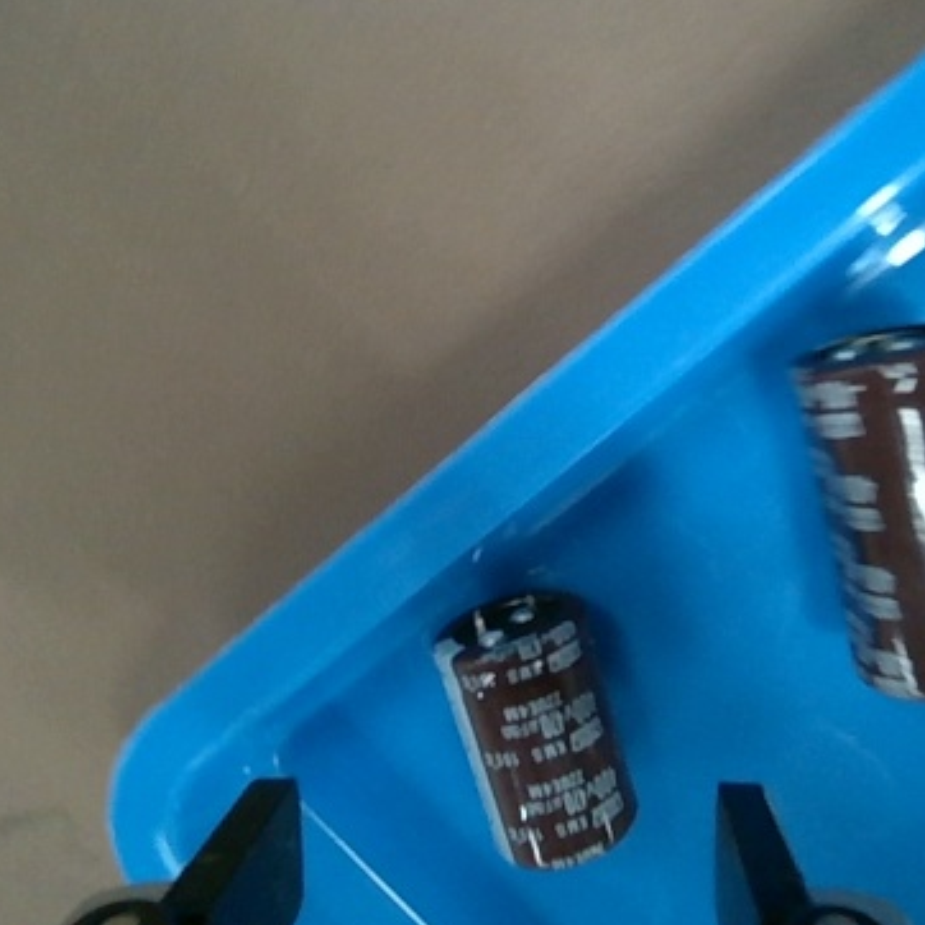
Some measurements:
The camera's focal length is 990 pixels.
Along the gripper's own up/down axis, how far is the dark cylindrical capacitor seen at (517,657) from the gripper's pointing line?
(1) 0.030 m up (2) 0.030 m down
(1) 0.030 m up
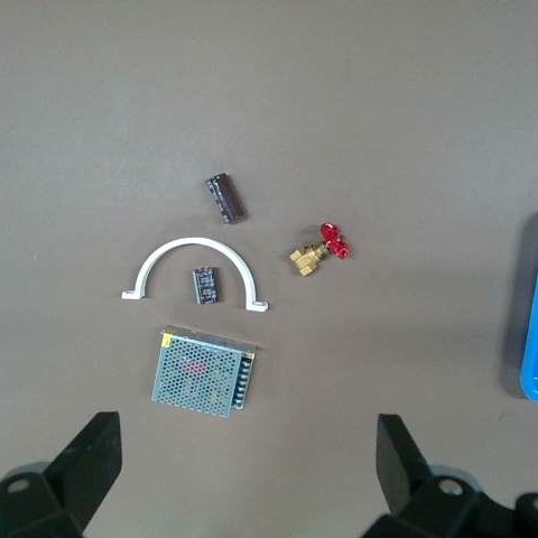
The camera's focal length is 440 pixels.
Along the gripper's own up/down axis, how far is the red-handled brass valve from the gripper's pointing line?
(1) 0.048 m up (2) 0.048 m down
(1) 0.048 m up
